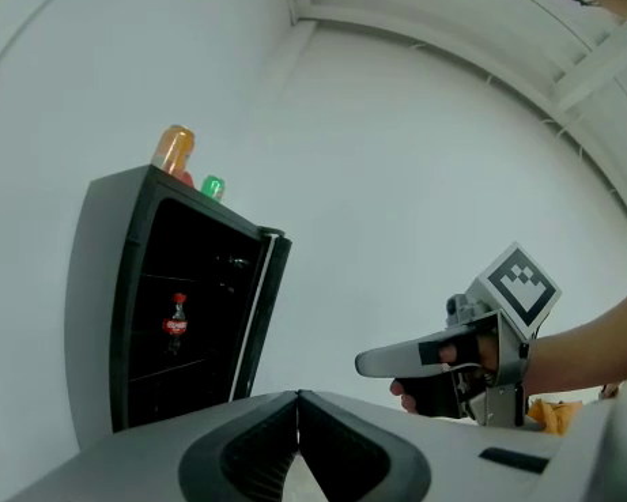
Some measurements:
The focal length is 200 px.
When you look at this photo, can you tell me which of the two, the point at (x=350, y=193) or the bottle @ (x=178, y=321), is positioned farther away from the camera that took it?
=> the point at (x=350, y=193)
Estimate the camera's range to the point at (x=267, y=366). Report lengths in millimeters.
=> 833 millimeters
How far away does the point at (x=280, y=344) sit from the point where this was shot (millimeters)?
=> 844 millimeters
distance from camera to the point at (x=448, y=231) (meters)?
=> 0.856 meters
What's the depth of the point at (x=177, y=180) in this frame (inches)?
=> 11.3 inches
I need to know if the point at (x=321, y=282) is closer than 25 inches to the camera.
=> no
